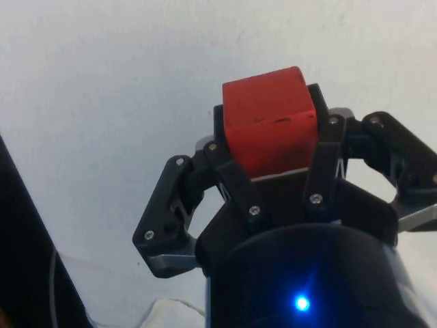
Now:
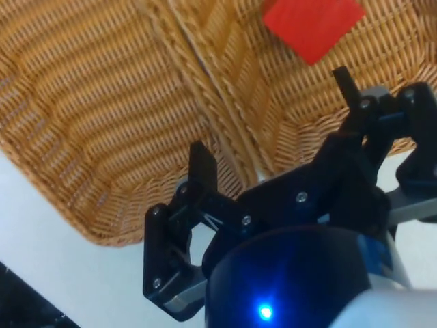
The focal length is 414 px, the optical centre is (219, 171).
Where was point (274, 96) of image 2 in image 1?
out of view
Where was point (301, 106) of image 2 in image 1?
out of view
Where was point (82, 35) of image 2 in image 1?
out of view
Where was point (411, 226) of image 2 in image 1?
[431, 24]
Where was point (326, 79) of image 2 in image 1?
out of view
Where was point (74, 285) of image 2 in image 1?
out of view
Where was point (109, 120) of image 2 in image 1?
out of view
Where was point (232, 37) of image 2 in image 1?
out of view
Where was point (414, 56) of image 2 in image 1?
out of view
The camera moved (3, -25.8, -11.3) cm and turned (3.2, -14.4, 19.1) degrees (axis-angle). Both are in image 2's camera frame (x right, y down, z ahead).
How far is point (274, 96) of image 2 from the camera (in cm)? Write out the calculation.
Same point in image 1: out of view, so can't triangulate
Depth by eye ~ 38.3 cm
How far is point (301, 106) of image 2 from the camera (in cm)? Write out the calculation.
Same point in image 1: out of view, so can't triangulate
Depth by eye ~ 38.7 cm
